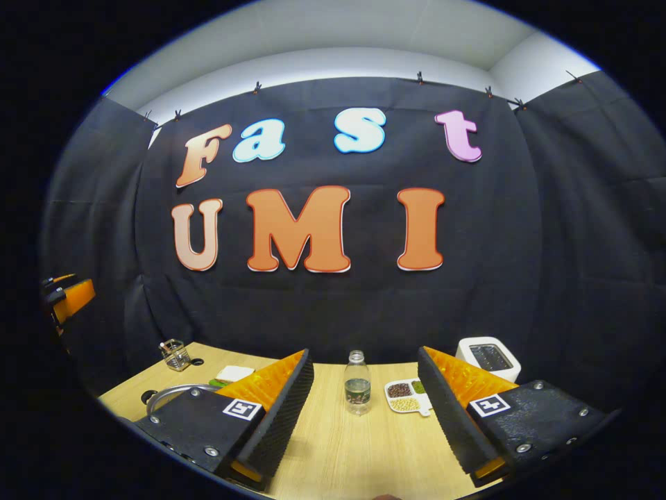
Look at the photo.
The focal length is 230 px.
1. Need the closer of the white toaster at (489, 355) and the spot at pixel (515, 196) to the camera.
white toaster at (489, 355)
2. Along the viewing direction, how far away is the spot at pixel (367, 227)? Give it in inches. Leave out the unit.
27.0
3. Along the viewing direction, how far away is the spot at pixel (348, 417)? Give it in inches. Leave out the unit.
15.2
4. How far away does the spot at pixel (326, 371) sit from the point where this was shot? Give it in inches. Leave out the unit.
24.2
5. In this picture, how far from the camera is the spot at pixel (320, 273)? Give it in inches. Leave out the unit.
27.6
6. How far is the spot at pixel (189, 260) from where the picture was taken? Give it in inches. Leave out the unit.
28.9
7. Please tell me the depth of the spot at pixel (348, 96) as seen from the camera. Give it in inches. Leave out the unit.
27.0
8. The spot at pixel (367, 227) is how far from the spot at pixel (189, 260)? Give it in inches. Leave out the unit.
26.7
